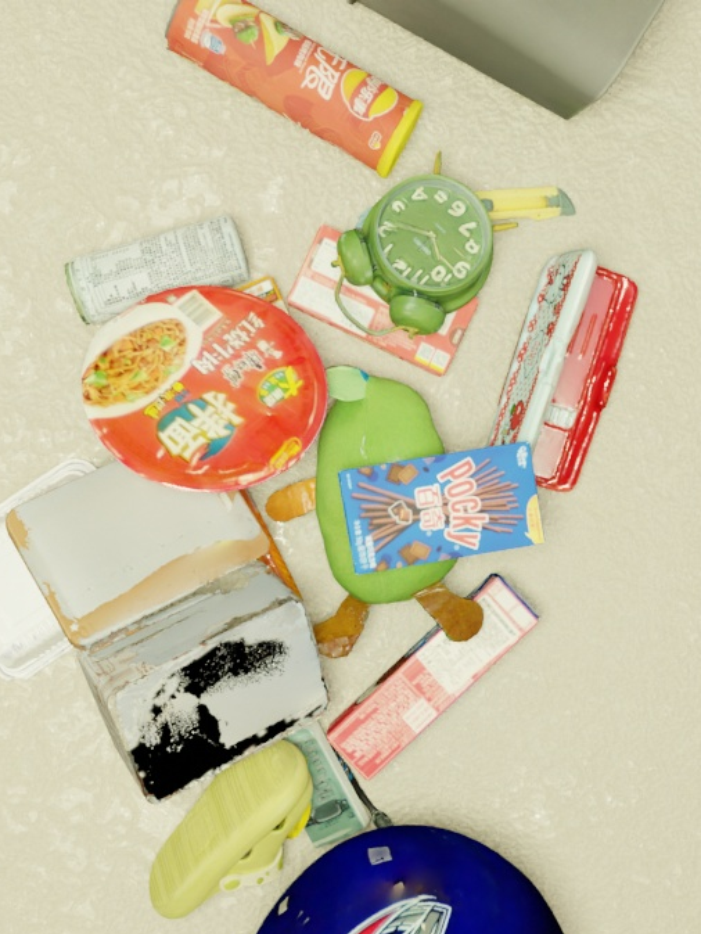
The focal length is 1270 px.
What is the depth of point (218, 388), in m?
0.998
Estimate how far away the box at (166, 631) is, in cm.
102.7
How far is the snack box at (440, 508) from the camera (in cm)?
102.6
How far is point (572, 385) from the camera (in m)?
1.040
